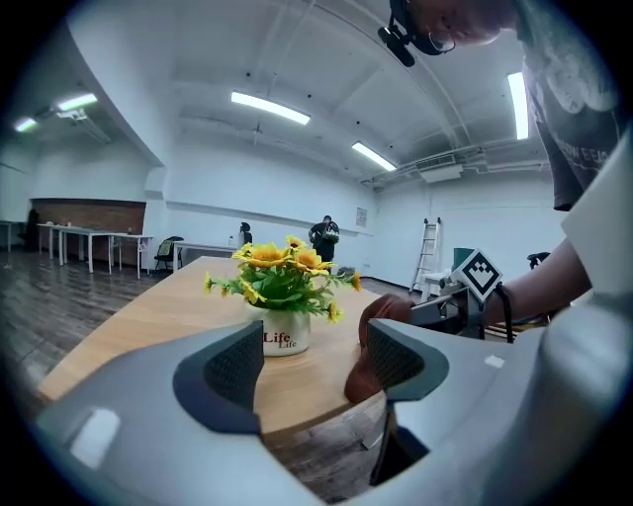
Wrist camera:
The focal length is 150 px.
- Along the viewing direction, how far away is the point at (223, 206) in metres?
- The depth is 2.75 meters.
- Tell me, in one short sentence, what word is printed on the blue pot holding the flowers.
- The pot is white rather than blue, and it says "Life".
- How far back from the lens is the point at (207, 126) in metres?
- Approximately 2.16 meters.
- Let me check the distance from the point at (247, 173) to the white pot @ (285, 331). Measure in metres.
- They're about 3.51 meters apart.
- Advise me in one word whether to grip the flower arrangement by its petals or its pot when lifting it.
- Pot
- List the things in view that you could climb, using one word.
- Ladder
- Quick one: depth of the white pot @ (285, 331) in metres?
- It's 0.19 meters away.
